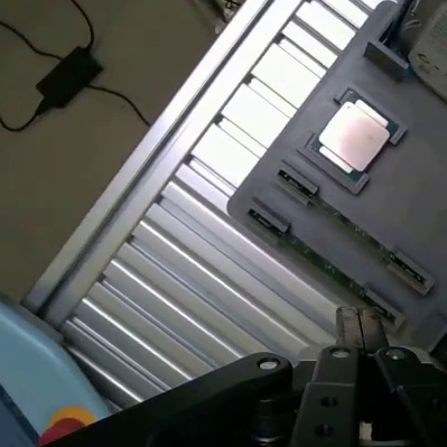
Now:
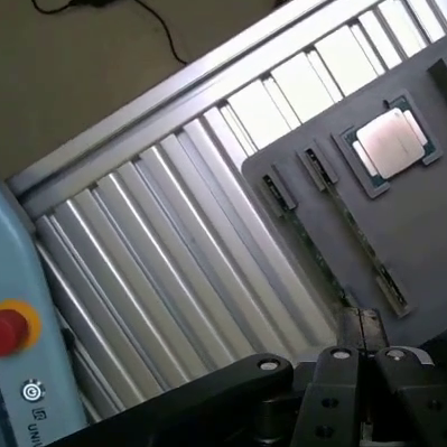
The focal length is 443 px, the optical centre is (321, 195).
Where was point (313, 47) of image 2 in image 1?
[251, 75]
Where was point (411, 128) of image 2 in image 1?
[368, 115]
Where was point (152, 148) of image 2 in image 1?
[141, 223]
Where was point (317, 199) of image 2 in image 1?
[307, 214]
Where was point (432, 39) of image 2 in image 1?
[358, 25]
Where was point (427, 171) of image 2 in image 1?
[399, 150]
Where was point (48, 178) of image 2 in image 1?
[59, 284]
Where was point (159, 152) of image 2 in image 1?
[149, 224]
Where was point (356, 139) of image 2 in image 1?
[321, 145]
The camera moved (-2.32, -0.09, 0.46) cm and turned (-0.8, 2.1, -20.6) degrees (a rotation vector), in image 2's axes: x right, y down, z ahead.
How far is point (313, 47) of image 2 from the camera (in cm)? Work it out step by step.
In image 1: (251, 75)
Lens distortion: small
Without the rotation = (251, 75) rotated by (0.8, -2.1, 20.6) degrees = (283, 48)
Shift in x = 283 − 313 = -30 px
Pixels from centre = 283 − 321 = -38 px
Depth = (focal length × move right − pixels from centre × move ahead) / shift = (443 × (-2.32) − (-38) × 0.46) / (-30) = (-1027.76 − (-17.48)) / (-30) = -1010.28 / (-30) = 33.7 cm
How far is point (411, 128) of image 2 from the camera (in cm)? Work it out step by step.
In image 1: (368, 115)
Lens distortion: small
Without the rotation = (368, 115) rotated by (0.8, -2.1, 20.6) degrees = (378, 128)
Shift in x = 378 − 411 = -33 px
Pixels from centre = 378 − 321 = 57 px
Depth = (focal length × move right − pixels from centre × move ahead) / shift = (443 × (-2.32) − 57 × 0.46) / (-33) = (-1027.76 − 26.22) / (-33) = -1053.98 / (-33) = 31.9 cm
